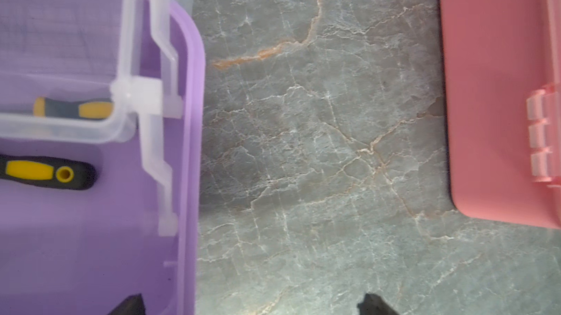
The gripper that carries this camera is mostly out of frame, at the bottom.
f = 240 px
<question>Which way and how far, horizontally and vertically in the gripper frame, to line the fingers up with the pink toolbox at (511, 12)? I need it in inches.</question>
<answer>7.2 in right and 4.3 in up.</answer>
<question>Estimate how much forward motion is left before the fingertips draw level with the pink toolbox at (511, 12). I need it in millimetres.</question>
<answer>129 mm.</answer>
